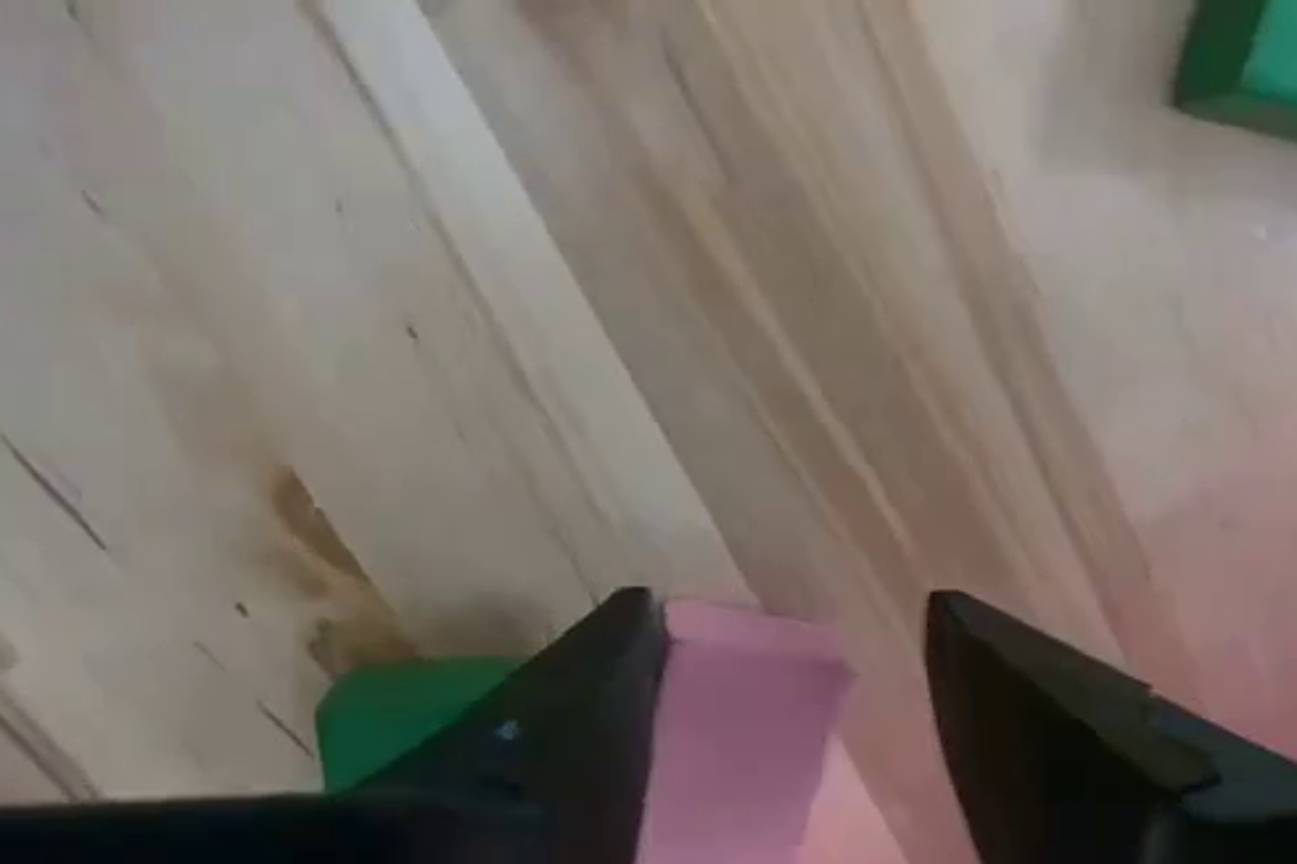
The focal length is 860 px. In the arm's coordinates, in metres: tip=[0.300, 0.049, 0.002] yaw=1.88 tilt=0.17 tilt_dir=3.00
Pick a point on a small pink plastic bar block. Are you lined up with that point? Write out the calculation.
Small pink plastic bar block: at (730, 767)
Going straight down, the gripper lands at: (803, 595)
Error right in the image ~ -0.011 m
Error up in the image ~ -0.020 m
Image right, in the arm's axes = (cos(yaw), sin(yaw)) = (cos(1.88), sin(1.88)) = (-0.304, 0.953)
Image up, in the arm's axes = (-sin(yaw), cos(yaw)) = (-0.953, -0.304)
Move = error right * image right + error up * image up = -0.011 * (-0.304, 0.953) + (-0.020) * (-0.953, -0.304) = (0.022, -0.004) m
Target = tip + move = (0.300, 0.049) + (0.022, -0.004) = (0.322, 0.045) m
Distance to move = sqrt(0.022**2 + (-0.004)**2) = 0.022 m
Lined up (within 0.02 m)? 0.022 >= 0.02, so no
